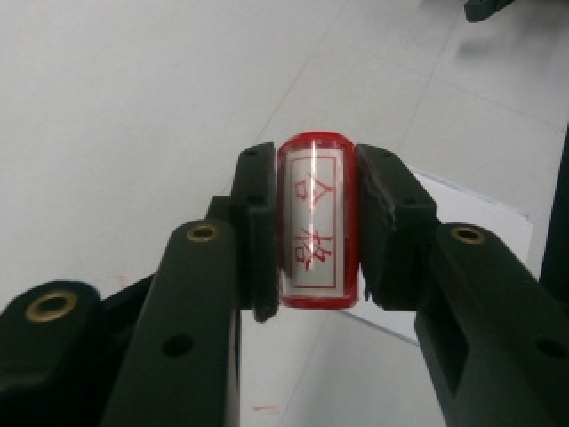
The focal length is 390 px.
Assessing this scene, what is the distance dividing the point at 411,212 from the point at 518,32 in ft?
1.112

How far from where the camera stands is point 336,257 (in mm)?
102

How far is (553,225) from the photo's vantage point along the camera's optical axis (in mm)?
361

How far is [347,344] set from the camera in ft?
0.692

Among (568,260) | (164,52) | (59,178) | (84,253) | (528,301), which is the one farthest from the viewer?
(568,260)

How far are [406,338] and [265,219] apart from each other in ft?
0.529

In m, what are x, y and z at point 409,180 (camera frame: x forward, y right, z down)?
(0.093, 0.030, -0.008)

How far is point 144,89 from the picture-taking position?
280 millimetres

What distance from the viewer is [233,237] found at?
0.079m

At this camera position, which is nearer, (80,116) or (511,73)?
(80,116)

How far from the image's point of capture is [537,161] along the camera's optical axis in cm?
26.9

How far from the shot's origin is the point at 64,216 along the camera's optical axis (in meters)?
0.236

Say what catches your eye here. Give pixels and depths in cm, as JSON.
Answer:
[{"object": "red stamp", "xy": [317, 217], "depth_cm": 10.2}]

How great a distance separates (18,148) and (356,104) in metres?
0.234

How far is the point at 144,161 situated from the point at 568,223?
1.245 ft

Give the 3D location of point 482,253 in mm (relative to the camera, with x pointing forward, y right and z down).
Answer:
(73, 38, 8)

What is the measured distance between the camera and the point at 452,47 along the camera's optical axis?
0.314 metres

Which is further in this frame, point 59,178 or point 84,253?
point 59,178
